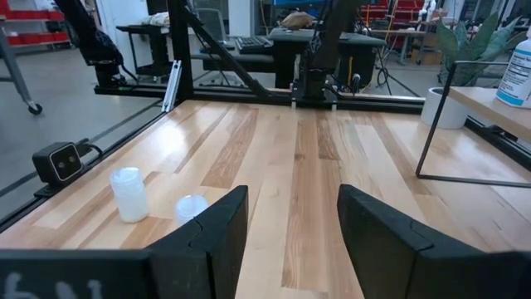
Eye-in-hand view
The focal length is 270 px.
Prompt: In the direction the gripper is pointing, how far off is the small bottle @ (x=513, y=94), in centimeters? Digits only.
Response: 19.7

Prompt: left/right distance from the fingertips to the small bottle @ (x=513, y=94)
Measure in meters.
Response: right by 0.254

